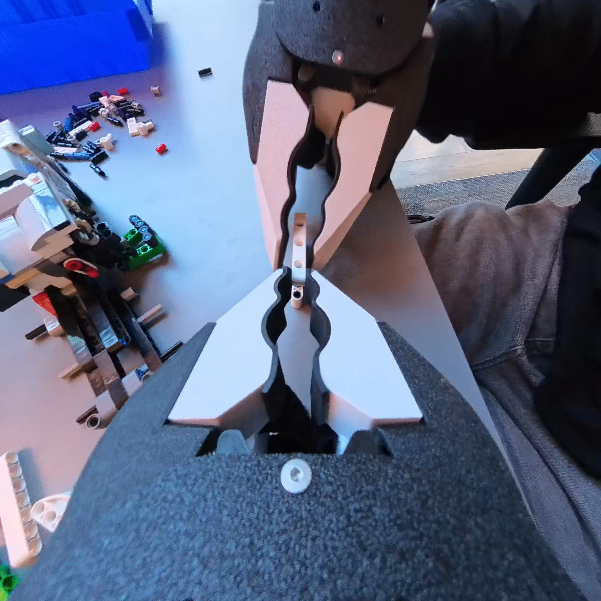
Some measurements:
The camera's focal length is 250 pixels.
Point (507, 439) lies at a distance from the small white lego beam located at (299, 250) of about 28.7 cm.
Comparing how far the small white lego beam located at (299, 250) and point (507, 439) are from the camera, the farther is point (507, 439).
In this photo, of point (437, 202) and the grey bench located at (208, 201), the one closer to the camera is the grey bench located at (208, 201).
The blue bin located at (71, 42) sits 26.6 cm from the camera.
